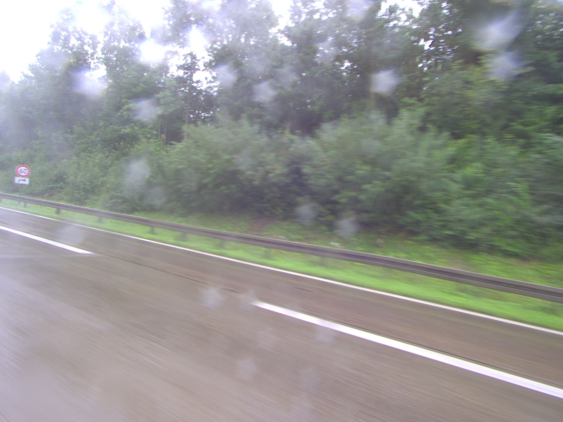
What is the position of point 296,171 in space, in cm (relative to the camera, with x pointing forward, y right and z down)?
(1780, 78, -194)

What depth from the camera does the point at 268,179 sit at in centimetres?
1641

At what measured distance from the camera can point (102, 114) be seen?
3515 centimetres

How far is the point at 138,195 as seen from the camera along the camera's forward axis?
22719 millimetres

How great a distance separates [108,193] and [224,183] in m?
11.3

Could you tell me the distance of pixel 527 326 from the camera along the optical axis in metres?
6.82

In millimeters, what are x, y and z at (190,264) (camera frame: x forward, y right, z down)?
(9190, -2392, 1352)

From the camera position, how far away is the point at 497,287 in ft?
26.2

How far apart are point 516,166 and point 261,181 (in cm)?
1121

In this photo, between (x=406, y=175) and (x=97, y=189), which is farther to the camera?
(x=97, y=189)

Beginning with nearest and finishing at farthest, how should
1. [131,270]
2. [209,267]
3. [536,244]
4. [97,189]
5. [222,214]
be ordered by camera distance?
[131,270] < [209,267] < [536,244] < [222,214] < [97,189]

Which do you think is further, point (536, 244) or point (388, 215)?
point (388, 215)

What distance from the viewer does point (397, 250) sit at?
13251 mm

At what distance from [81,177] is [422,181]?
2548 centimetres

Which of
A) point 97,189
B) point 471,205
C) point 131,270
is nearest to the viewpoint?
point 131,270

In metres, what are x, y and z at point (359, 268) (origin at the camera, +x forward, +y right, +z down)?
(12.55, 2.85, 2.03)

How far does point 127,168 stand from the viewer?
27.7 m

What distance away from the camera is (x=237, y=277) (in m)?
8.10

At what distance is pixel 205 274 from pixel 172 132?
31115 mm

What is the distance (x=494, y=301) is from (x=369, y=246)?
5766 mm

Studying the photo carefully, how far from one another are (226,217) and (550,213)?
1414 cm

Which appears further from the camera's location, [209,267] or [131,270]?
[209,267]

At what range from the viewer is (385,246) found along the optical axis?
13663 mm
